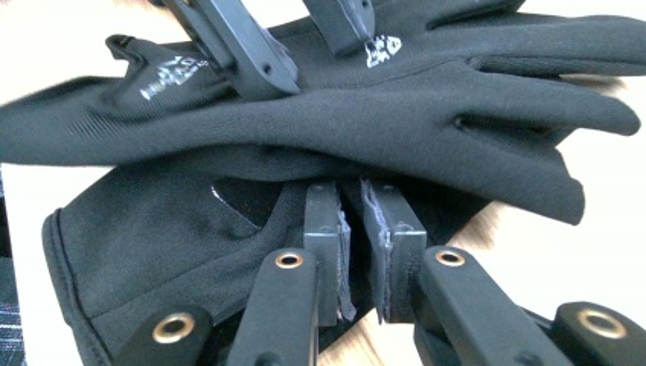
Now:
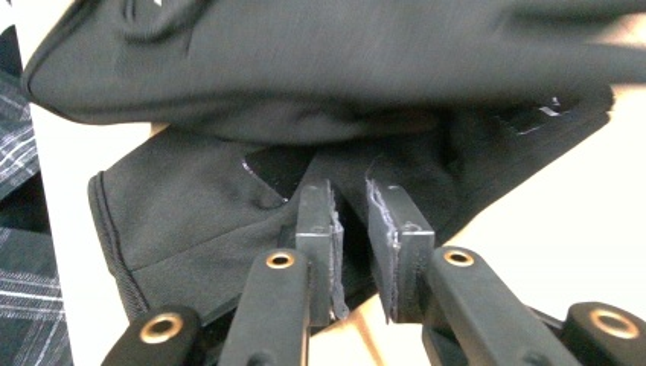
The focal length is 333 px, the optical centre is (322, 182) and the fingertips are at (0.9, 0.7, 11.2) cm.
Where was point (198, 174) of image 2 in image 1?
[164, 206]
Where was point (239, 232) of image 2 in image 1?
[211, 265]
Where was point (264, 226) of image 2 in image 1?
[237, 257]
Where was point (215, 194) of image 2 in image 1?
[183, 226]
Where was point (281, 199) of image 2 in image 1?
[254, 226]
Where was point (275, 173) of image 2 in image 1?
[246, 199]
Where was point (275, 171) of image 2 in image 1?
[246, 197]
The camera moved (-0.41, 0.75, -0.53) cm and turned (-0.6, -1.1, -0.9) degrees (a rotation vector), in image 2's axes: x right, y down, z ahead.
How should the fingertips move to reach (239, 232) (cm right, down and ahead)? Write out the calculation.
In image 1: (211, 265)
Lens distortion: small
Corrected for the turn = (211, 265) rotated by (0.6, 1.1, 0.9) degrees = (217, 259)
Shift in y = 259 − 232 = 27 px
Pixels from centre = 259 − 182 = 77 px
Depth = (focal length × move down − pixels from centre × move ahead) / shift = (333 × 0.75 − 77 × (-0.53)) / 27 = (249.75 − (-40.81)) / 27 = 290.56 / 27 = 10.8 cm
Right of the camera = (x − centre x) × depth / focal length = (239 − 322) × 10.8 / 333 = -2.7 cm
Down from the camera = (y − centre y) × depth / focal length = (232 − 182) × 10.8 / 333 = 1.6 cm
Offset = (right, down, depth) − fingertips = (-2.7, 1.6, 10.8) − (0.9, 0.7, 11.2) = (-3.6, 0.9, -0.4) cm
Would closing now pinch that exact spot? maybe
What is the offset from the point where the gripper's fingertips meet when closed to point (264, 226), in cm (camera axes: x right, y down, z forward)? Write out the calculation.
In image 1: (237, 257)
Lens distortion: small
Corrected for the turn = (237, 257) rotated by (0.6, 1.1, 0.9) degrees = (243, 252)
Shift in y = 252 − 226 = 26 px
Pixels from centre = 252 − 182 = 70 px
Depth = (focal length × move down − pixels from centre × move ahead) / shift = (333 × 0.75 − 70 × (-0.53)) / 26 = (249.75 − (-37.1)) / 26 = 286.85 / 26 = 11.0 cm
Right of the camera = (x − centre x) × depth / focal length = (264 − 322) × 11.0 / 333 = -1.9 cm
Down from the camera = (y − centre y) × depth / focal length = (226 − 182) × 11.0 / 333 = 1.5 cm
Offset = (right, down, depth) − fingertips = (-1.9, 1.5, 11.0) − (0.9, 0.7, 11.2) = (-2.8, 0.8, -0.2) cm
Would closing now pinch that exact spot? maybe
